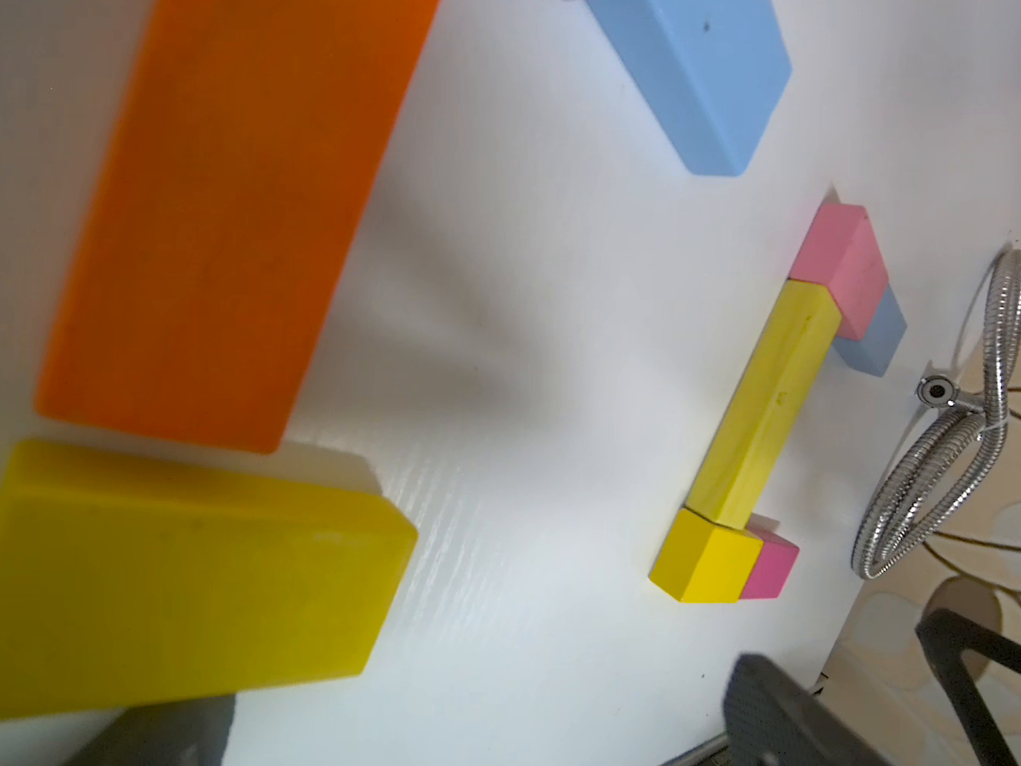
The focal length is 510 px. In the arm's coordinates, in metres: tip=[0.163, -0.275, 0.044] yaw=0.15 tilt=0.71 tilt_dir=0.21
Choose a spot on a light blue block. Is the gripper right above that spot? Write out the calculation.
Light blue block: at (688, 21)
Spot straight below the gripper: (393, 582)
Error right in the picture: about 0.063 m
Error up in the picture: about 0.105 m
Picture right, in the arm's axes = (cos(yaw), sin(yaw)) = (cos(0.15), sin(0.15)) = (0.989, 0.149)
Picture up, in the arm's axes = (-sin(yaw), cos(yaw)) = (-0.149, 0.989)
Move = error right * picture right + error up * picture up = 0.063 * (0.989, 0.149) + 0.105 * (-0.149, 0.989) = (0.047, 0.113) m
Target = tip + move = (0.163, -0.275) + (0.047, 0.113) = (0.210, -0.162) m
Distance to move = sqrt(0.047^2 + 0.113^2) = 0.122 m
Lined up (within 0.02 m)? 0.122 >= 0.02, so no
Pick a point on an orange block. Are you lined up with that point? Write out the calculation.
Orange block: at (284, 37)
Spot straight below the gripper: (393, 582)
Error right in the picture: about -0.014 m
Error up in the picture: about 0.096 m
Picture right, in the arm's axes = (cos(yaw), sin(yaw)) = (cos(0.15), sin(0.15)) = (0.989, 0.149)
Picture up, in the arm's axes = (-sin(yaw), cos(yaw)) = (-0.149, 0.989)
Move = error right * picture right + error up * picture up = -0.014 * (0.989, 0.149) + 0.096 * (-0.149, 0.989) = (-0.028, 0.093) m
Target = tip + move = (0.163, -0.275) + (-0.028, 0.093) = (0.135, -0.182) m
Distance to move = sqrt((-0.028)^2 + 0.093^2) = 0.097 m
Lined up (within 0.02 m)? 0.097 >= 0.02, so no
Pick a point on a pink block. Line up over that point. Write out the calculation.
Pink block: at (837, 262)
Spot straight below the gripper: (393, 582)
Error right in the picture: about 0.174 m
Error up in the picture: about 0.049 m
Picture right, in the arm's axes = (cos(yaw), sin(yaw)) = (cos(0.15), sin(0.15)) = (0.989, 0.149)
Picture up, in the arm's axes = (-sin(yaw), cos(yaw)) = (-0.149, 0.989)
Move = error right * picture right + error up * picture up = 0.174 * (0.989, 0.149) + 0.049 * (-0.149, 0.989) = (0.165, 0.074) m
Target = tip + move = (0.163, -0.275) + (0.165, 0.074) = (0.328, -0.201) m
Distance to move = sqrt(0.165^2 + 0.074^2) = 0.181 m
Lined up to begin with (within 0.02 m)? 0.181 >= 0.02, so no
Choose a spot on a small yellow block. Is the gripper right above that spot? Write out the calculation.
Small yellow block: at (708, 556)
Spot straight below the gripper: (393, 582)
Error right in the picture: about 0.120 m
Error up in the picture: about -0.048 m (as if seen from straight overhead; perspective puts the point's pixel above the landing spot)
Picture right, in the arm's axes = (cos(yaw), sin(yaw)) = (cos(0.15), sin(0.15)) = (0.989, 0.149)
Picture up, in the arm's axes = (-sin(yaw), cos(yaw)) = (-0.149, 0.989)
Move = error right * picture right + error up * picture up = 0.120 * (0.989, 0.149) + (-0.048) * (-0.149, 0.989) = (0.126, -0.030) m
Target = tip + move = (0.163, -0.275) + (0.126, -0.030) = (0.289, -0.305) m
Distance to move = sqrt(0.126^2 + (-0.030)^2) = 0.130 m
Lined up (within 0.02 m)? 0.130 >= 0.02, so no
